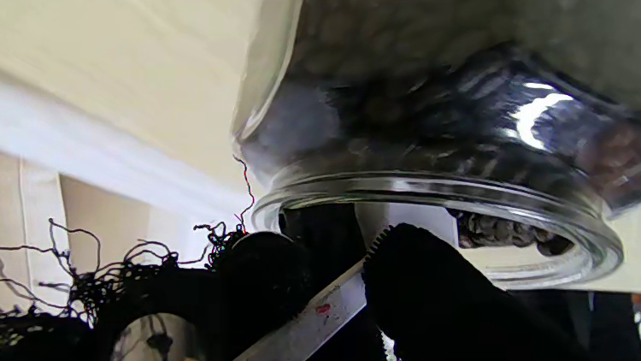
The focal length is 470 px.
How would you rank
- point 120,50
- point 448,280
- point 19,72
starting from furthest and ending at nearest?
point 19,72, point 120,50, point 448,280

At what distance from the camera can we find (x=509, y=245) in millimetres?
135

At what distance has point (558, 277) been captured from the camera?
5.24 inches

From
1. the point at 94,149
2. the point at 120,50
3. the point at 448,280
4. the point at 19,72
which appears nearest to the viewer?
the point at 448,280

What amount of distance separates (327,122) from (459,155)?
0.027 m

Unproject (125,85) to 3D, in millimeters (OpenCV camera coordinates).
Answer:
(-151, -73, 353)

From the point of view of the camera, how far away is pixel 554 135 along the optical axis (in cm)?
10.3

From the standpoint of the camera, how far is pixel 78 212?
38.1 centimetres

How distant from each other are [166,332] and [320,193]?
4.9 cm

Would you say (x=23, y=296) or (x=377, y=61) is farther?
(x=23, y=296)

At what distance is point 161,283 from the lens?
0.069 metres

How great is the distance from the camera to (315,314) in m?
0.091

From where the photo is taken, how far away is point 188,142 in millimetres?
426

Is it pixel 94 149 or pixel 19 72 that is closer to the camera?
pixel 19 72

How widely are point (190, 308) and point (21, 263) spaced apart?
341 millimetres

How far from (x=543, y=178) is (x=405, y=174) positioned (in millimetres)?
29

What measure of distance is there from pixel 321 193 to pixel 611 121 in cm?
5.8

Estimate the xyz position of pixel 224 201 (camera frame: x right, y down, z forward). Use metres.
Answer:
(-0.108, 0.024, 0.512)

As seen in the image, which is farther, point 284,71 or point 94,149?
point 94,149

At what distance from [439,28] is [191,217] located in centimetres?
42.6

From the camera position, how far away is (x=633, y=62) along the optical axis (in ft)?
0.341

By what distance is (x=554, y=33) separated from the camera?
9.7 cm

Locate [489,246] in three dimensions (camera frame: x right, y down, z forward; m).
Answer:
(0.046, 0.019, 0.138)
